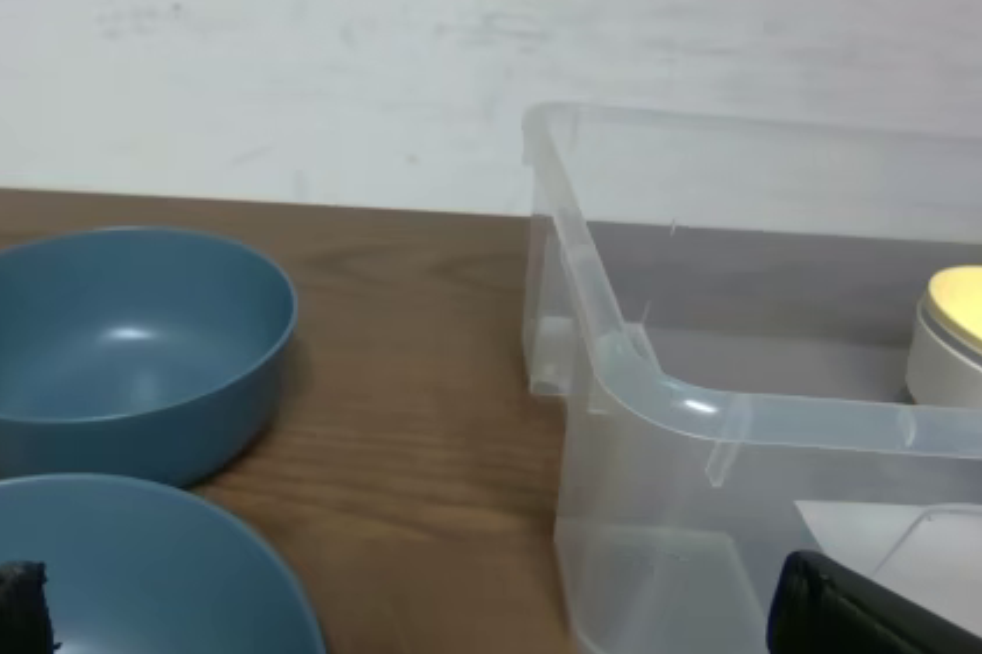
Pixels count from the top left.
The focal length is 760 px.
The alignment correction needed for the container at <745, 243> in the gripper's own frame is 0.20m to the right and 0.08m down.
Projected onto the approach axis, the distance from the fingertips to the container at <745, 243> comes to 0.35m.
